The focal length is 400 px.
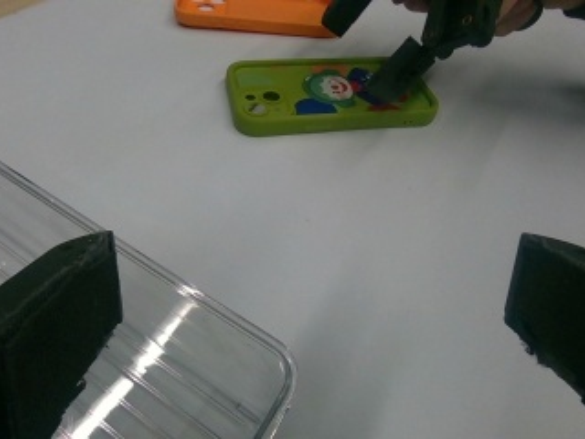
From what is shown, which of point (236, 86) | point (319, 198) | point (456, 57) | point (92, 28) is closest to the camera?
point (319, 198)

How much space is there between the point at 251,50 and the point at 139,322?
25.2 centimetres

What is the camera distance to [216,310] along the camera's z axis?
18.7 cm

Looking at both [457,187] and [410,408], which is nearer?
[410,408]

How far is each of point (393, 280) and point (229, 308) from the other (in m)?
0.087

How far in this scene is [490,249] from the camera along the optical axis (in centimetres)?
23.4

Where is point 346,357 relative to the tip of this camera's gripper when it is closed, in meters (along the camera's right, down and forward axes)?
(0.019, 0.056, 0.069)

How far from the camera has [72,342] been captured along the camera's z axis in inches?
2.65

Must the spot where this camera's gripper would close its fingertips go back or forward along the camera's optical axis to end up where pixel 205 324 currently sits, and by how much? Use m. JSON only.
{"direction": "forward", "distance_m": 0.070}

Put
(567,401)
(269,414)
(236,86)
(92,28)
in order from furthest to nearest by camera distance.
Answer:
(92,28), (236,86), (567,401), (269,414)

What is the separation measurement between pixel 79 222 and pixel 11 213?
3.8 cm

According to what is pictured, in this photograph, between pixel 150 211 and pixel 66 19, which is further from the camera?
pixel 66 19

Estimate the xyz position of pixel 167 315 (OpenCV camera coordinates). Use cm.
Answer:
(-5.9, 4.5, 18.4)

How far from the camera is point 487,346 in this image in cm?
19.6

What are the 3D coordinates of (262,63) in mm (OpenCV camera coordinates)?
(-23, -120, 303)

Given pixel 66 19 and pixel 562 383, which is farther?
pixel 66 19

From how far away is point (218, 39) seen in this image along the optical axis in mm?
344

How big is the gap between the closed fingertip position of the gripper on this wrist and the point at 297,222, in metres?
0.115

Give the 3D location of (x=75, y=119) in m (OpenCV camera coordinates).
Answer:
(-0.145, -0.067, 0.259)

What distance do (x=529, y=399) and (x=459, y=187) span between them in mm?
131

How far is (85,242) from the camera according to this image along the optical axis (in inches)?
3.01

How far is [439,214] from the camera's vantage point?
0.246 meters

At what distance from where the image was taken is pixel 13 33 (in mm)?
313

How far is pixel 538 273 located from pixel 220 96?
0.257 metres

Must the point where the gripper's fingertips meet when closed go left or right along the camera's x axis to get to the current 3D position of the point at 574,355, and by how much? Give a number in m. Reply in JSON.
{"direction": "right", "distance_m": 0.047}

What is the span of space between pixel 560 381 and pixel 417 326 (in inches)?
2.70

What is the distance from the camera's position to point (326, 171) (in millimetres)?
257
